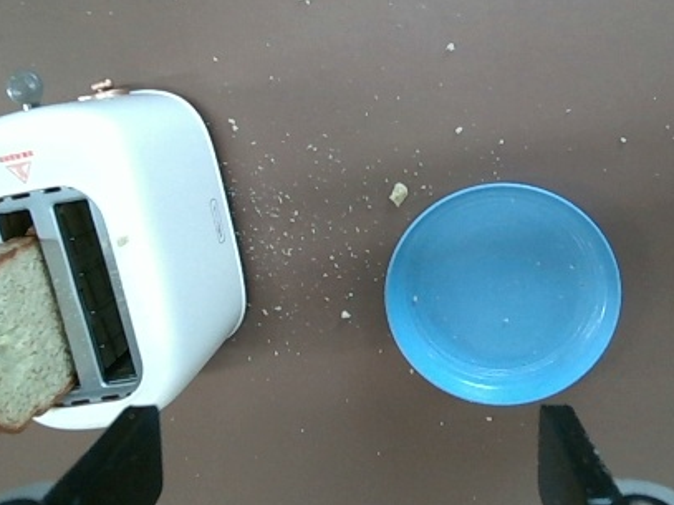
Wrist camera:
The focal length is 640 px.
I'm trying to figure out the layout here. Is the blue plate at column 504, row 292 on the left or the right of the toaster in the photo?
right
Which way in the image, up or down, should the robot move the blue plate at column 504, row 292 to put it at the toaster?
up
Is the blue plate at column 504, row 292 thinner than 10 cm in width? Answer yes or no.
no
